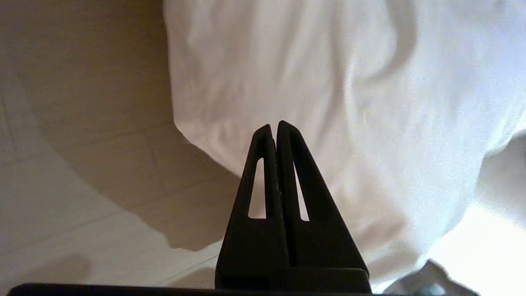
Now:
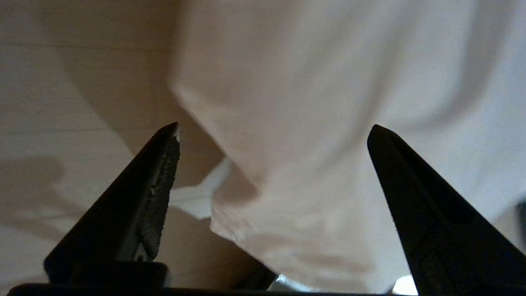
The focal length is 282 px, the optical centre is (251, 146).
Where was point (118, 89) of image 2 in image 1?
[123, 171]
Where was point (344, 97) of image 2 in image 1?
[311, 71]
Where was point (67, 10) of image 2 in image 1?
[64, 118]
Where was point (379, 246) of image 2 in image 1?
[401, 199]
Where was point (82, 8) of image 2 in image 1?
[75, 113]
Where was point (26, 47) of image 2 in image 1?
[34, 160]
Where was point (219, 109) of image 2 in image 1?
[216, 124]
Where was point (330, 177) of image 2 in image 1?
[328, 144]
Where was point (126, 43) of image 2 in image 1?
[120, 129]
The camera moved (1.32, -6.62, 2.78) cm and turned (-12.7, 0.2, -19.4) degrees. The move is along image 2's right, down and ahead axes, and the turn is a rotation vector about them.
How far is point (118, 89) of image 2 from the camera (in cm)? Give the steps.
In image 1: (123, 171)
Lens distortion: small
Without the rotation = (123, 171) rotated by (12.7, -0.2, 19.4) degrees = (129, 64)
Disparity in y = 64 - 89 = -25 px
Pixels from centre = 64 - 146 = -82 px
Depth = (focal length * move down - pixels from centre * move ahead) / disparity = (282 * (-6.62) - (-82) * 2.78) / (-25) = (-1866.84 - (-227.96)) / (-25) = -1638.88 / (-25) = 65.6 cm
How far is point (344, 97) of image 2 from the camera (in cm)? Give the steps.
In image 1: (311, 71)
Lens distortion: small
Without the rotation = (311, 71) rotated by (12.7, -0.2, 19.4) degrees = (349, 27)
Disparity in y = 27 - 97 = -70 px
Pixels from centre = 27 - 146 = -119 px
Depth = (focal length * move down - pixels from centre * move ahead) / disparity = (282 * (-6.62) - (-119) * 2.78) / (-70) = (-1866.84 - (-330.82)) / (-70) = -1536.02 / (-70) = 21.9 cm
